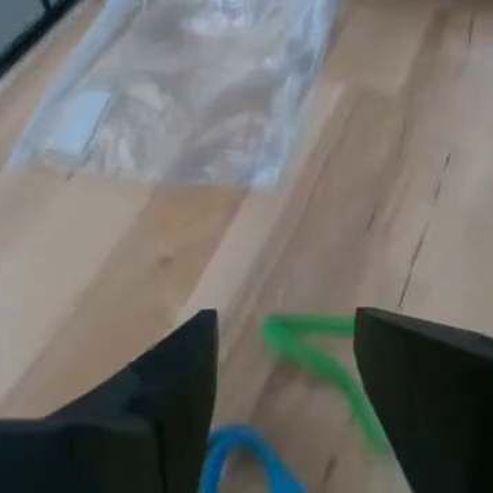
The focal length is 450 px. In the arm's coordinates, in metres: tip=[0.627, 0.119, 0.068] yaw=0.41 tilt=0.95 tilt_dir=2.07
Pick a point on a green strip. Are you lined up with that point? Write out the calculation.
Green strip: pixel (286, 327)
Going straight down, the gripper lands at: (295, 391)
Gap right in the image: about -0.002 m
Gap up in the image: about 0.024 m
Image right, in the arm's axes = (cos(yaw), sin(yaw)) = (cos(0.41), sin(0.41)) = (0.917, 0.399)
Image up, in the arm's axes = (-sin(yaw), cos(yaw)) = (-0.399, 0.917)
Move = gap right * image right + gap up * image up = -0.002 * (0.917, 0.399) + 0.024 * (-0.399, 0.917) = (-0.011, 0.021) m
Goal = tip + move = (0.627, 0.119) + (-0.011, 0.021) = (0.616, 0.140) m
Length of the move = sqrt((-0.011)^2 + 0.021^2) = 0.024 m
Lined up (within 0.02 m)? 0.024 >= 0.02, so no
